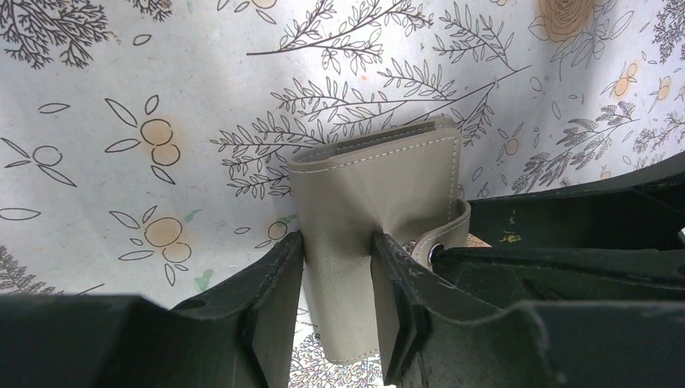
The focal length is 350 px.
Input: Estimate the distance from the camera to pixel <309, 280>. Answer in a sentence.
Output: It's 15.1cm away.
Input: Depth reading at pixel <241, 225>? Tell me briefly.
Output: About 13.9cm.
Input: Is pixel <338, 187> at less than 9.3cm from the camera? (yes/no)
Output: no
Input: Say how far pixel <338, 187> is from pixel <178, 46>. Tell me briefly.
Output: Around 7.1cm, point to point.
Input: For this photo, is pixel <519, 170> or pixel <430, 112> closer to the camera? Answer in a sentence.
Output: Pixel <430, 112> is nearer.
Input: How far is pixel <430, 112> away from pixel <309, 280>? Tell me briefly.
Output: Close to 9.3cm.
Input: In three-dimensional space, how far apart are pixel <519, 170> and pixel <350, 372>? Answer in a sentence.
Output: I get 14.9cm.
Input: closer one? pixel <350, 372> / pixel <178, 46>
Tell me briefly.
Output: Pixel <178, 46>.
